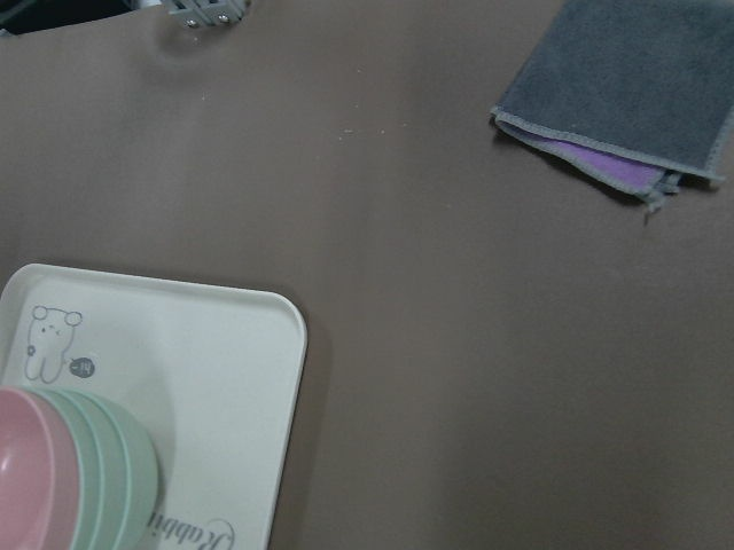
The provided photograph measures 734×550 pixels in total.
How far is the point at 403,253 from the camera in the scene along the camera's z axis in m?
0.360

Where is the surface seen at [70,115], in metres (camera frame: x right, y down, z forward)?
(-0.288, -0.153, 0.512)

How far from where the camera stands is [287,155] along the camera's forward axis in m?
0.412

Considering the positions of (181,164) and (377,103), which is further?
(181,164)

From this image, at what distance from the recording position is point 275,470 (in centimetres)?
35.6

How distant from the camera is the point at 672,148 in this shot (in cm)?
30.7

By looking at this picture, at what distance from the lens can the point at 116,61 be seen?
0.506 m

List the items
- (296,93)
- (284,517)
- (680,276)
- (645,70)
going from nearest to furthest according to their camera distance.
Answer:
(680,276) → (645,70) → (284,517) → (296,93)

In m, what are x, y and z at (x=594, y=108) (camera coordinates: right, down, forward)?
(0.140, -0.102, 0.327)

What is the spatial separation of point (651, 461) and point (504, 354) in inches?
3.74

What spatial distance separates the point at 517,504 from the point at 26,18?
0.666 meters

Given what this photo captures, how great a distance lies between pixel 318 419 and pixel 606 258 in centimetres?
20.9

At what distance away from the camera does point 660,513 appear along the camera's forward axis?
27.8 centimetres

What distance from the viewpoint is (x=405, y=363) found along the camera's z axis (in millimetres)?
343

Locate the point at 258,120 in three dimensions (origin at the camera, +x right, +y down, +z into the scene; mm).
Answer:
(-89, -124, 429)

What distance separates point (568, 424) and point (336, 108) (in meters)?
0.274

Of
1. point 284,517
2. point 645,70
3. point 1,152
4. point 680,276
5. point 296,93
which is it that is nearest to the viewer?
point 680,276

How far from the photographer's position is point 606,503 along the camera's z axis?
28.7cm

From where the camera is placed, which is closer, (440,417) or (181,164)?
(440,417)

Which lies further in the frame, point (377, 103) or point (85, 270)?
point (85, 270)

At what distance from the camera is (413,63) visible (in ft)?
1.280

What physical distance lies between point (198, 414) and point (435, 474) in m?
0.177

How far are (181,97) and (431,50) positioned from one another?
8.82 inches
